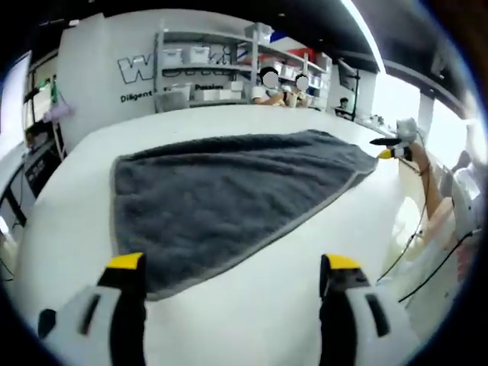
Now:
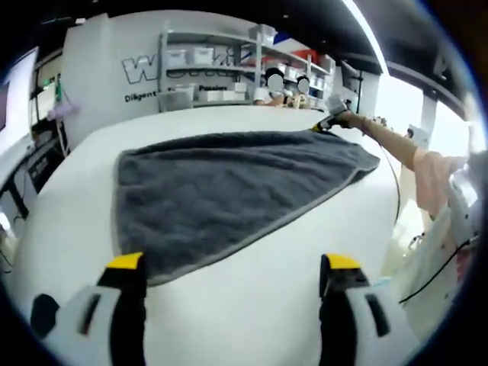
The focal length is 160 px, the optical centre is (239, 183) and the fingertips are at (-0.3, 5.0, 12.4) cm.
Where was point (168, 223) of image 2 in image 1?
[168, 234]
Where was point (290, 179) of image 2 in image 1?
[290, 185]
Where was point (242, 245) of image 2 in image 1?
[243, 257]
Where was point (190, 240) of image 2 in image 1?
[191, 254]
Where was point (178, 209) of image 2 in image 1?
[178, 220]
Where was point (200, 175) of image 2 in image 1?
[199, 183]
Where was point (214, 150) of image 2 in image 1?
[212, 155]
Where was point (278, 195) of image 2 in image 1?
[278, 204]
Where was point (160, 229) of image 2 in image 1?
[160, 241]
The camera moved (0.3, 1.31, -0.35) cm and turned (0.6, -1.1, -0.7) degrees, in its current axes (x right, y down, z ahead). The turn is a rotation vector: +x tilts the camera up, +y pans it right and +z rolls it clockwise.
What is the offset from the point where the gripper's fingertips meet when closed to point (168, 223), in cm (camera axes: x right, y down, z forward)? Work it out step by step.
Match in image 1: (168, 234)
Lens distortion: too large to triangulate
Depth ≈ 15.3 cm
Right of the camera ≈ -7.5 cm
Down from the camera ≈ 4.2 cm
From the fingertips = (right, down, depth) - fingertips = (-7.5, 4.2, 15.3) - (-0.3, 5.0, 12.4) = (-7.2, -0.8, 2.9) cm
Between the fingers? no
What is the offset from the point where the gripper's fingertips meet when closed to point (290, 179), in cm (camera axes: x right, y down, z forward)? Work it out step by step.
Match in image 1: (290, 185)
Lens distortion: small
Corrected for the turn = (290, 185) rotated by (-0.6, 1.1, 0.7) degrees = (293, 187)
Shift in y = 187 - 179 = 8 px, too small to triangulate
Depth ≈ 24.2 cm
Right of the camera ≈ 8.0 cm
Down from the camera ≈ -0.6 cm
From the fingertips = (right, down, depth) - fingertips = (8.0, -0.6, 24.2) - (-0.3, 5.0, 12.4) = (8.3, -5.6, 11.8) cm
Between the fingers? no
